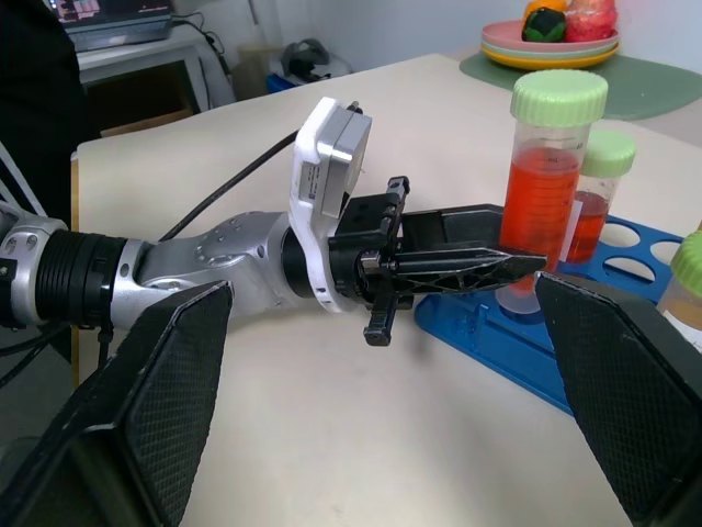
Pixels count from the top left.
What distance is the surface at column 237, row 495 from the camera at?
0.218 metres

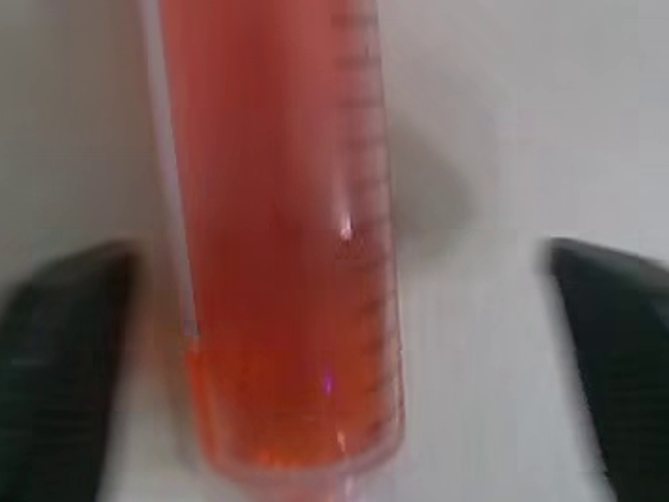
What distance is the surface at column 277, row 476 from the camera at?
0.095 metres

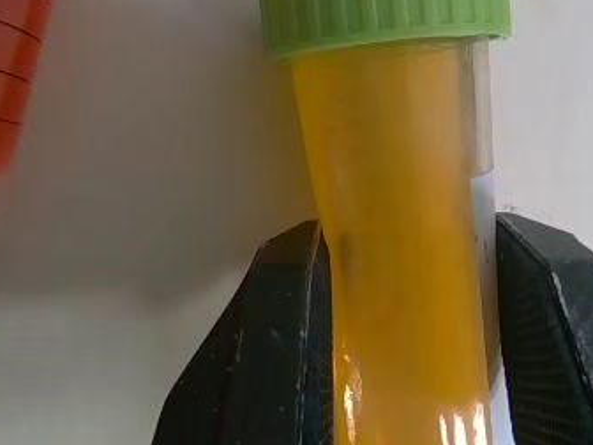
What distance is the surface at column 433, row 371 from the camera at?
0.093 metres

